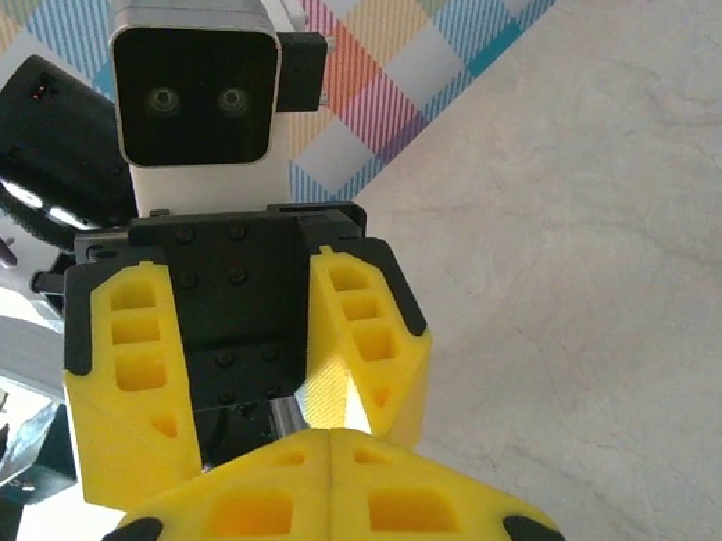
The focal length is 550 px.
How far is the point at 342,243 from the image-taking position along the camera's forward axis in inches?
6.45

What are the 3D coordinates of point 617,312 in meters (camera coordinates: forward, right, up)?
(0.422, 0.191, -0.031)

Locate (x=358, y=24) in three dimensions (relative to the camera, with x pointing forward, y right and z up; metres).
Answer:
(0.686, -0.003, 0.315)

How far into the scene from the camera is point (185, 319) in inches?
6.72

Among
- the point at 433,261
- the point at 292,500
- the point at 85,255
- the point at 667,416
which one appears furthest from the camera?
the point at 433,261

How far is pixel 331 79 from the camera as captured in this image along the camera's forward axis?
2.346 ft

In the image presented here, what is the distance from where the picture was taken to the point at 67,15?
57.9 centimetres

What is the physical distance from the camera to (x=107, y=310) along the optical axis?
0.416 feet

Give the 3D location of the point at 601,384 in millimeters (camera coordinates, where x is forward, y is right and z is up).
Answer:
(402, 170, -81)

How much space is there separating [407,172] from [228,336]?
54.6 cm

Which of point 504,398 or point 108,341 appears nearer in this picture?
point 108,341

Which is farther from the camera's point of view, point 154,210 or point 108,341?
point 154,210

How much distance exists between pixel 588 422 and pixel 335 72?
52.1 centimetres

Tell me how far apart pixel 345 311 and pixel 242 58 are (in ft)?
0.235

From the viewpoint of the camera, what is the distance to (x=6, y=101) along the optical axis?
7.84 inches

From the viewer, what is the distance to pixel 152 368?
0.121 metres

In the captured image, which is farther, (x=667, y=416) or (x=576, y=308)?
(x=576, y=308)

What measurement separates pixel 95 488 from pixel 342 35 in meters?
0.671

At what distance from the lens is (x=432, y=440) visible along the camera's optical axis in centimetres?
46.9

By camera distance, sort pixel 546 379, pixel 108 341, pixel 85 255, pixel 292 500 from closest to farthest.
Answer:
pixel 292 500, pixel 108 341, pixel 85 255, pixel 546 379

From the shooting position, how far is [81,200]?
21.3 centimetres

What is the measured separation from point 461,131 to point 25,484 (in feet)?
2.735
